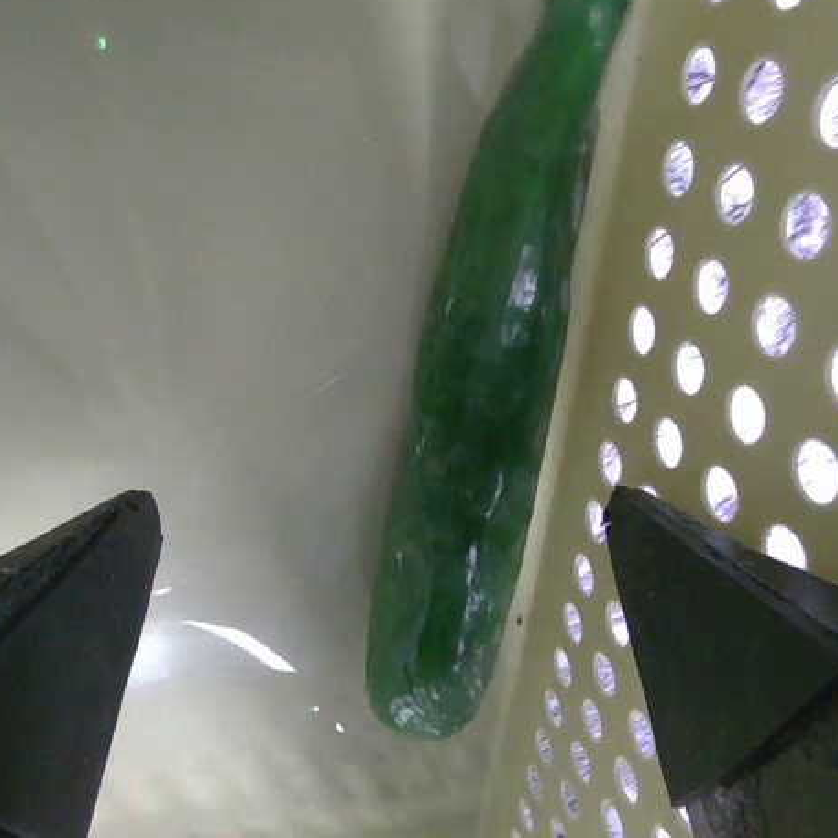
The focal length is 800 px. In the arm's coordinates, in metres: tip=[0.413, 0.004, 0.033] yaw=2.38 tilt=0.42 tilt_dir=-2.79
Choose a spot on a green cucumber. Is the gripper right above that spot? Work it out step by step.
Green cucumber: pixel (494, 332)
Where the gripper would land: (358, 434)
Error right in the image ~ 0.024 m
Error up in the image ~ 0.028 m
Image right, in the arm's axes = (cos(yaw), sin(yaw)) = (cos(2.38), sin(2.38)) = (-0.724, 0.690)
Image up, in the arm's axes = (-sin(yaw), cos(yaw)) = (-0.690, -0.724)
Move = error right * image right + error up * image up = 0.024 * (-0.724, 0.690) + 0.028 * (-0.690, -0.724) = (-0.037, -0.004) m
New position = tip + move = (0.413, 0.004) + (-0.037, -0.004) = (0.376, 0.000) m
Distance to move = sqrt((-0.037)**2 + (-0.004)**2) = 0.037 m
Lined up (within 0.02 m)? 0.037 >= 0.02, so no
